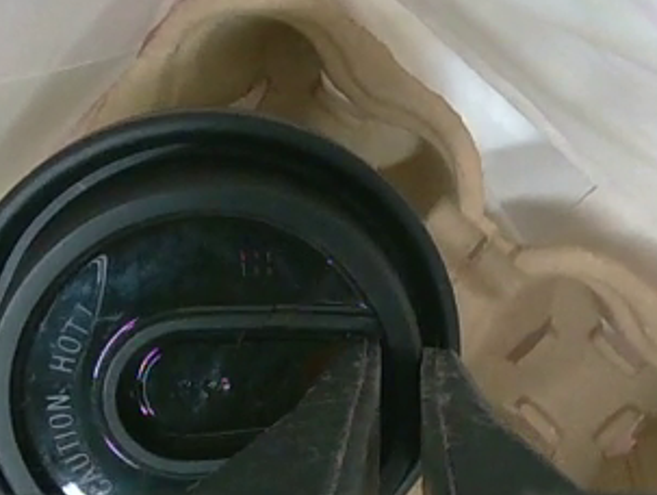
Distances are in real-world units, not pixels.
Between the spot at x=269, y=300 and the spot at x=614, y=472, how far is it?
6.4 in.
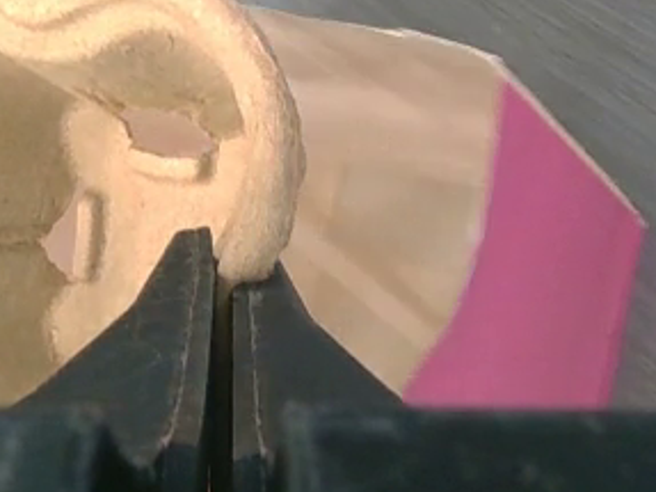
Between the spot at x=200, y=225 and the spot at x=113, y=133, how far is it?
1.1 in.
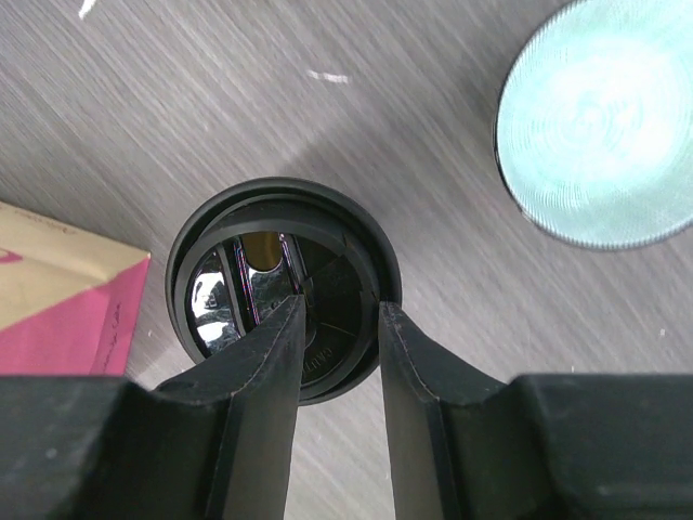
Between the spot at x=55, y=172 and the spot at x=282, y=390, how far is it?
10.1 in.
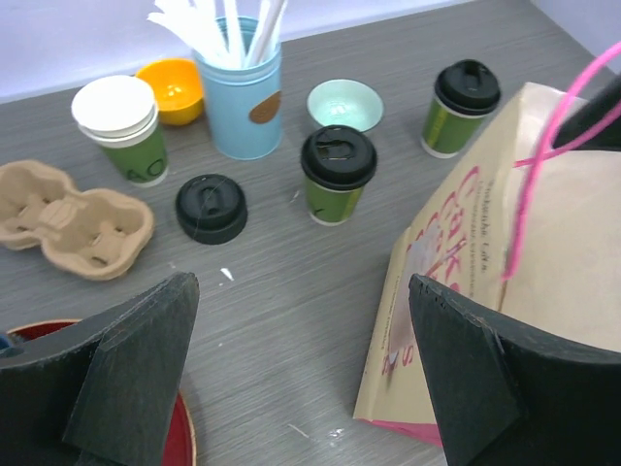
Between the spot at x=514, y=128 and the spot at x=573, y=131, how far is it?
1.9 in.
